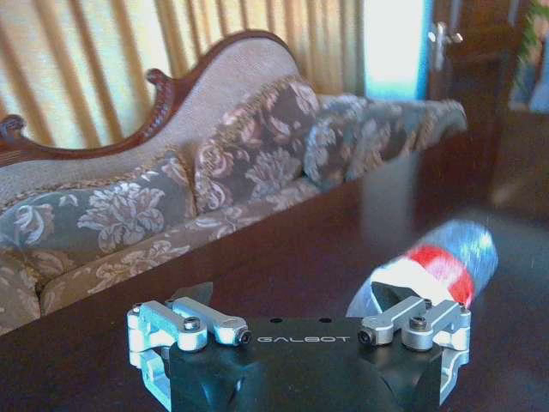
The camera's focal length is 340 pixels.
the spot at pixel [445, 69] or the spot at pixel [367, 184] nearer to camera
The spot at pixel [367, 184]
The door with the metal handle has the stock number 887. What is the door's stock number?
It's 887.
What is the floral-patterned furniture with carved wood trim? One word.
Sofa
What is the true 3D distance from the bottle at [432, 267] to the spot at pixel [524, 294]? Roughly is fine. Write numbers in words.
Thirteen centimetres
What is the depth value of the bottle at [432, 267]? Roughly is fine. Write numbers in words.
Twenty-seven centimetres
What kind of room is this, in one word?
Lounge
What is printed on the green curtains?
The curtains are yellowish, not green.
